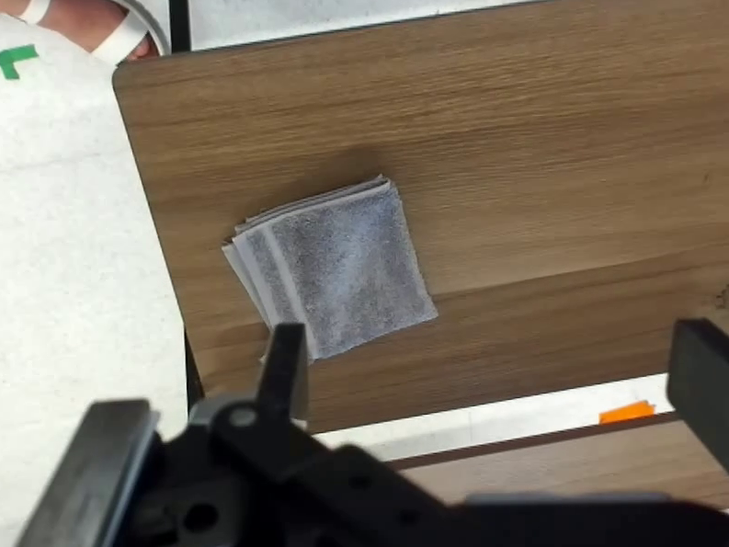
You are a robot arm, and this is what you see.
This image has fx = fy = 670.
The spot at pixel (727, 225) has a depth from the camera of 28.8 inches.
The camera sees the spot at pixel (516, 453) at a depth of 34.0 inches.
Of the pair the spot at pixel (26, 221) and the spot at pixel (538, 300), the one farther out is the spot at pixel (26, 221).
Measured from the camera, the closer of the spot at pixel (449, 242) and the spot at pixel (368, 70) is the spot at pixel (368, 70).
From where the picture was taken, the spot at pixel (392, 94) is about 24.7 inches away.
The spot at pixel (26, 221) and the spot at pixel (392, 94) are 40.6 inches apart.
Straight-line distance, the spot at pixel (727, 225) to the spot at pixel (368, 70): 17.0 inches.
A string stretched from the spot at pixel (449, 242) to the spot at pixel (538, 300) would measure 5.2 inches.
